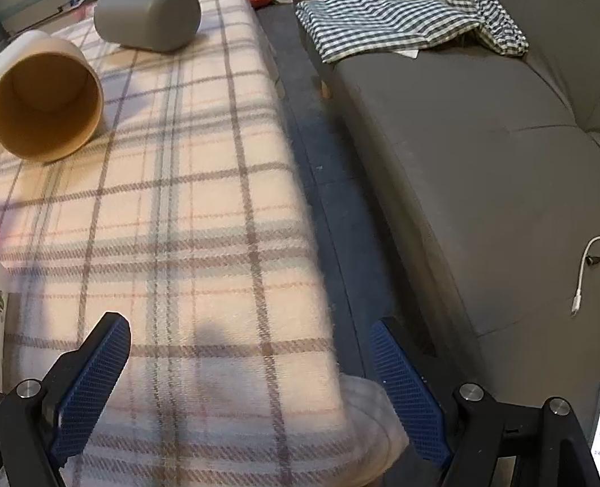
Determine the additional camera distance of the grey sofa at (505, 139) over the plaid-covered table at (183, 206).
11.8 inches
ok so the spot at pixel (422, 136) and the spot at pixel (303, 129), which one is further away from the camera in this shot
the spot at pixel (303, 129)
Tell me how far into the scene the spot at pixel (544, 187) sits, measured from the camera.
17.0 inches
